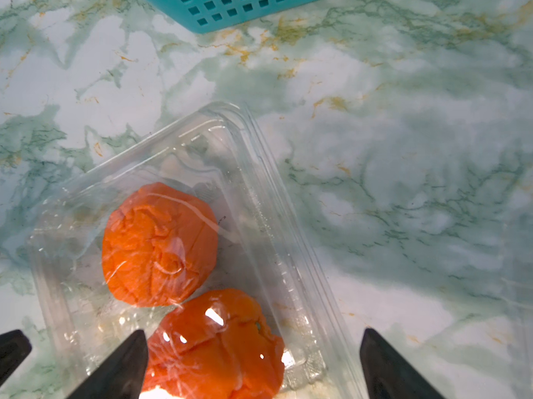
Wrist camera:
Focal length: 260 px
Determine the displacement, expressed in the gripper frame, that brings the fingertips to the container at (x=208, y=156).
Left by 29 mm / up by 27 mm / forward by 122 mm
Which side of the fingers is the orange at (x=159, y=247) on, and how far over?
Left by 49 mm
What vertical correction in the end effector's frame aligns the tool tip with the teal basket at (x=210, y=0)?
Up by 117 mm
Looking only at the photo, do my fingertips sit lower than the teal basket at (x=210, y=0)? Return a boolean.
True
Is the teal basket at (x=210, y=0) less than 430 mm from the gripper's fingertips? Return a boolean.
True
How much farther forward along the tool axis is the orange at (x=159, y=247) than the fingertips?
Approx. 54 mm
